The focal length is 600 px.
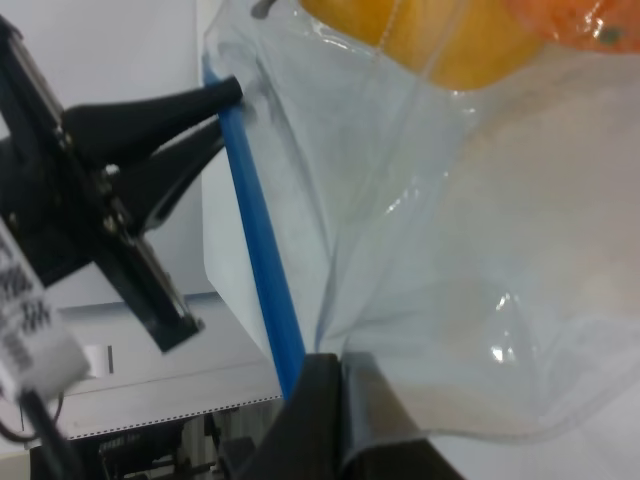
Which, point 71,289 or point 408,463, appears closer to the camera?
point 408,463

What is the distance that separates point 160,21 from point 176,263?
0.300 metres

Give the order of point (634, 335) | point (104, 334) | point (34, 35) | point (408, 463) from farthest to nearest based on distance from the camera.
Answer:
point (104, 334) > point (34, 35) > point (634, 335) > point (408, 463)

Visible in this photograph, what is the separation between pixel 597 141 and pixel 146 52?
0.589 meters

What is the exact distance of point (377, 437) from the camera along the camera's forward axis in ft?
0.282

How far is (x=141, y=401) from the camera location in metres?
1.335

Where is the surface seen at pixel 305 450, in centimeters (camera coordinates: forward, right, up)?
(8.3, -0.2, -2.8)

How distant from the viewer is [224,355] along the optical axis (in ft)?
4.403

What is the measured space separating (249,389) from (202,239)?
71.8 cm

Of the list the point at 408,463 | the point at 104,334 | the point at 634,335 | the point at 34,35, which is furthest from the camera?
the point at 104,334

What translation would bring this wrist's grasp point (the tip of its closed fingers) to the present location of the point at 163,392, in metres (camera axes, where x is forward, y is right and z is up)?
(1.223, -0.346, -0.298)

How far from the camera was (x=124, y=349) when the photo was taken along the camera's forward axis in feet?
4.121

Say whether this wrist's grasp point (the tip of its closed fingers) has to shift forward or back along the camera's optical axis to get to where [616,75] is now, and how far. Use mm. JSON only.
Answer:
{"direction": "forward", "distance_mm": 61}

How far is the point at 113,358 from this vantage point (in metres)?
1.252

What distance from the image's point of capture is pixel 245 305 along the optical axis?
629mm

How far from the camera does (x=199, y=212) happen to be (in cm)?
77.8

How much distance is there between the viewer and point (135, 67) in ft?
2.222

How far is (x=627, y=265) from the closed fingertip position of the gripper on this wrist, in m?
0.112

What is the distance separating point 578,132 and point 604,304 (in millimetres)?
55

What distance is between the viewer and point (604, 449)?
0.630 feet

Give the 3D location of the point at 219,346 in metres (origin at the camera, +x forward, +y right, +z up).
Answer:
(1.324, -0.215, -0.225)

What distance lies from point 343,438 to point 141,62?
66.2cm

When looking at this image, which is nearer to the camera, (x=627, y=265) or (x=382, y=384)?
(x=382, y=384)

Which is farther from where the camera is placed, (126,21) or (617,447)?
(126,21)

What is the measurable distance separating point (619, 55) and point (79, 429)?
135.4 centimetres

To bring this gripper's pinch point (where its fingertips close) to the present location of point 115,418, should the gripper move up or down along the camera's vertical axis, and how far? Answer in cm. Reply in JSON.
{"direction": "down", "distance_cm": 35.1}

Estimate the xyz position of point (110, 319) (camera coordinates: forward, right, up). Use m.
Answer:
(1.203, -0.411, -0.150)
